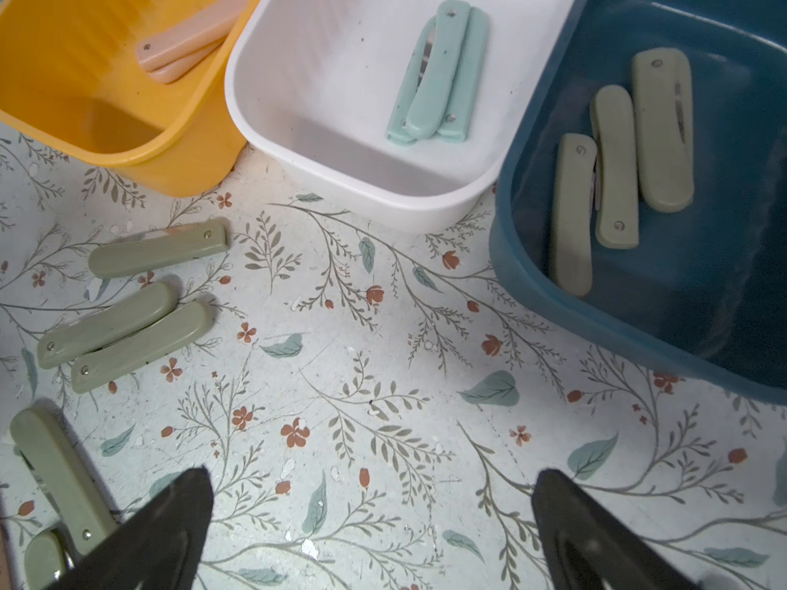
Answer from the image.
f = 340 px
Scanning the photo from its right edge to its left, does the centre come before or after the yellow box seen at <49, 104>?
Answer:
before
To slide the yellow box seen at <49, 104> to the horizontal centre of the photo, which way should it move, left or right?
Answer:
right
